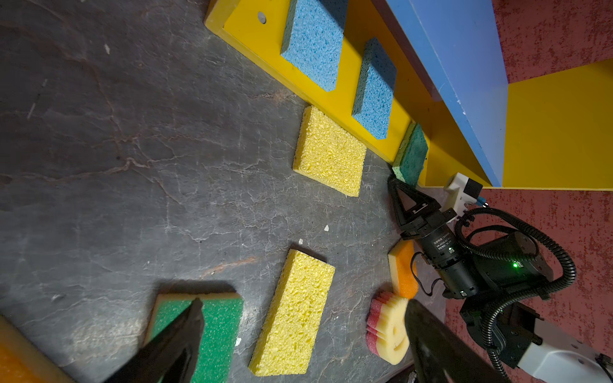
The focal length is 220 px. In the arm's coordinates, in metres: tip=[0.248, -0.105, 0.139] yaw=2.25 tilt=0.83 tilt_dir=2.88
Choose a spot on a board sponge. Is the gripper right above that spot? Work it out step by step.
Board sponge: at (286, 341)
Going straight down, the gripper lands at: (203, 250)
Gap right in the image: about 0.081 m
Gap up in the image: about -0.105 m
Image right, in the arm's axes = (cos(yaw), sin(yaw)) = (cos(2.25), sin(2.25)) = (-0.628, 0.778)
Image up, in the arm's axes = (-sin(yaw), cos(yaw)) = (-0.778, -0.628)
Move = gap right * image right + gap up * image up = 0.081 * (-0.628, 0.778) + (-0.105) * (-0.778, -0.628) = (0.031, 0.129) m
New position = tip + move = (0.248, -0.105) + (0.031, 0.129) = (0.279, 0.024) m
Distance to move = sqrt(0.031^2 + 0.129^2) = 0.133 m
Lined up (within 0.02 m)? 0.133 >= 0.02, so no
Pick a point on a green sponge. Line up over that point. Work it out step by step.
Green sponge: at (407, 166)
Going straight down, the gripper lands at: (203, 250)
Gap right in the image: about 0.351 m
Gap up in the image: about 0.087 m
Image right, in the arm's axes = (cos(yaw), sin(yaw)) = (cos(2.25), sin(2.25)) = (-0.628, 0.778)
Image up, in the arm's axes = (-sin(yaw), cos(yaw)) = (-0.778, -0.628)
Move = gap right * image right + gap up * image up = 0.351 * (-0.628, 0.778) + 0.087 * (-0.778, -0.628) = (-0.288, 0.218) m
New position = tip + move = (0.248, -0.105) + (-0.288, 0.218) = (-0.040, 0.113) m
Distance to move = sqrt((-0.288)^2 + 0.218^2) = 0.361 m
Lined up before the move (within 0.02 m)? 0.361 >= 0.02, so no
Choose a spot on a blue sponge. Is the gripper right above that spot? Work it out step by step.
Blue sponge: at (311, 47)
Going straight down, the gripper lands at: (203, 250)
Gap right in the image: about 0.107 m
Gap up in the image: about 0.198 m
Image right, in the arm's axes = (cos(yaw), sin(yaw)) = (cos(2.25), sin(2.25)) = (-0.628, 0.778)
Image up, in the arm's axes = (-sin(yaw), cos(yaw)) = (-0.778, -0.628)
Move = gap right * image right + gap up * image up = 0.107 * (-0.628, 0.778) + 0.198 * (-0.778, -0.628) = (-0.221, -0.041) m
New position = tip + move = (0.248, -0.105) + (-0.221, -0.041) = (0.027, -0.146) m
Distance to move = sqrt((-0.221)^2 + (-0.041)^2) = 0.225 m
Lined up (within 0.02 m)? 0.225 >= 0.02, so no
